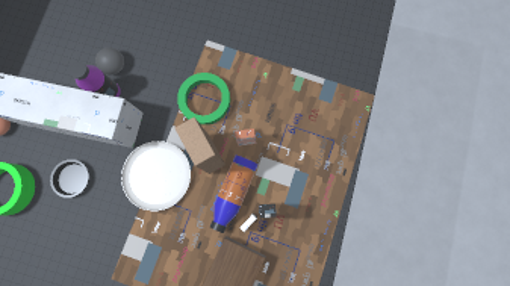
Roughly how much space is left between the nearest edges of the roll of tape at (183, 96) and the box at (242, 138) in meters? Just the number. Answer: 0.054
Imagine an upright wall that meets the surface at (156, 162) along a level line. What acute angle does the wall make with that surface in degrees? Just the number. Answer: 90
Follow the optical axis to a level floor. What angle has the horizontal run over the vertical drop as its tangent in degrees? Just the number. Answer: 8
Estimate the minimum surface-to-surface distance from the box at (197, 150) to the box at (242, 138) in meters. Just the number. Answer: 0.042
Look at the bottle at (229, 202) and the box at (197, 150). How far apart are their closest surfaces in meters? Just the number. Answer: 0.014
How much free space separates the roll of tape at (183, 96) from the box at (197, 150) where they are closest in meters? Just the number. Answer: 0.021
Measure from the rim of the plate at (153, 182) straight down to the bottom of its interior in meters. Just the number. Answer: 0.012
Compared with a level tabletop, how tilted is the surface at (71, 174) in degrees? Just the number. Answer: 1
